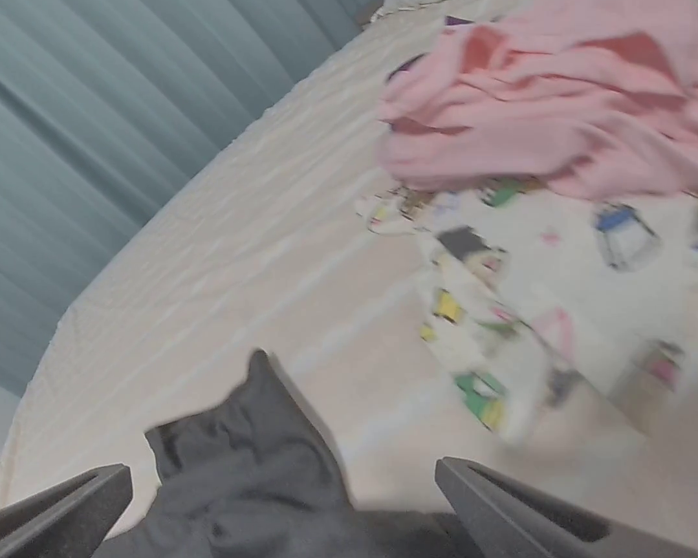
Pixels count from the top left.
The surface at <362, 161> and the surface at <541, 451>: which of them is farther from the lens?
surface at <362, 161>
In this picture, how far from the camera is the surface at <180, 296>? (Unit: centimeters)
44.4
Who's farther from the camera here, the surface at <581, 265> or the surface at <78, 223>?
surface at <78, 223>
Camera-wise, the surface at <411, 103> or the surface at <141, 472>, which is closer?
surface at <411, 103>
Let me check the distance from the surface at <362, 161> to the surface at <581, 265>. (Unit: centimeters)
30.1
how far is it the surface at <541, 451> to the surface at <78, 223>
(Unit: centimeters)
169.4
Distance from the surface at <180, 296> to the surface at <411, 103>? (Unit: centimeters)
39.7
